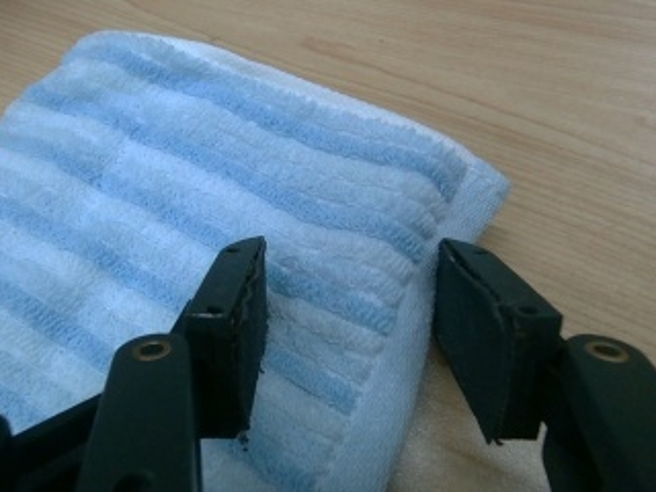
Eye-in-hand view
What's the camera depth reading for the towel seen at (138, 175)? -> ~0.119 metres
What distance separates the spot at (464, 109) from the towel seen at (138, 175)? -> ~0.103 metres
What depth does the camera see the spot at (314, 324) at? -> ~0.096 metres
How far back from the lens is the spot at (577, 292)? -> ~0.114 metres
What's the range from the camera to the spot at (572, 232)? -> ~0.123 metres
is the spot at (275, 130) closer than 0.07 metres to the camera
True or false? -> false
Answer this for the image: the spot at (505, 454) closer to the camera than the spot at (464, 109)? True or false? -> true
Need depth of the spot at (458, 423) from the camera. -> ~0.101 metres
